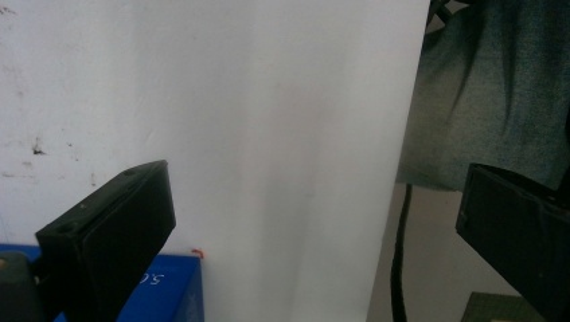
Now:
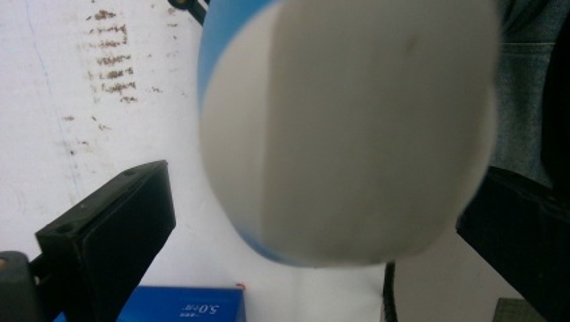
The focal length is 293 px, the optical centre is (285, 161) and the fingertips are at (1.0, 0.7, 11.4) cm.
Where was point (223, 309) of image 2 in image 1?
[170, 279]
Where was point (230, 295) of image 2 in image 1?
[181, 264]
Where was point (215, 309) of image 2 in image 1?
[159, 279]
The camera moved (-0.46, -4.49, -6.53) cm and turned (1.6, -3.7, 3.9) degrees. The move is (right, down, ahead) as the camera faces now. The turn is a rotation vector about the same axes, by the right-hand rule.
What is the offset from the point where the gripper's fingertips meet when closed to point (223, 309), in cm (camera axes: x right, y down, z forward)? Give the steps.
Match in image 1: (170, 279)
Lens distortion: small
With the camera's turn undone = (170, 279) rotated by (-1.6, 3.7, -3.9) degrees = (198, 293)
Parallax in x = 198 − 223 = -25 px
Pixels from centre = 198 − 285 = -87 px
Depth = (focal length × move right − pixels from centre × move ahead) / parallax = (293 × (-0.46) − (-87) × (-6.53)) / (-25) = (-134.78 − 568.11) / (-25) = -702.89 / (-25) = 28.1 cm
Right of the camera = (x − centre x) × depth / focal length = (223 − 285) × 28.1 / 293 = -5.9 cm
Down from the camera = (y − centre y) × depth / focal length = (309 − 161) × 28.1 / 293 = 14.2 cm
Offset = (right, down, depth) − fingertips = (-5.9, 14.2, 28.1) − (1.0, 0.7, 11.4) = (-6.9, 13.5, 16.7) cm
Between the fingers? no
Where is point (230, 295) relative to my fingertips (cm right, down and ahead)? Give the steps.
Match in image 1: (181, 264)
Lens distortion: small
With the camera's turn undone = (181, 264) rotated by (-1.6, 3.7, -3.9) degrees = (208, 277)
Parallax in x = 208 − 230 = -22 px
Pixels from centre = 208 − 285 = -77 px
Depth = (focal length × move right − pixels from centre × move ahead) / parallax = (293 × (-0.46) − (-77) × (-6.53)) / (-22) = (-134.78 − 502.81) / (-22) = -637.59 / (-22) = 29.0 cm
Right of the camera = (x − centre x) × depth / focal length = (230 − 285) × 29.0 / 293 = -5.4 cm
Down from the camera = (y − centre y) × depth / focal length = (295 − 161) × 29.0 / 293 = 13.3 cm
Offset = (right, down, depth) − fingertips = (-5.4, 13.3, 29.0) − (1.0, 0.7, 11.4) = (-6.4, 12.6, 17.6) cm
Between the fingers? no
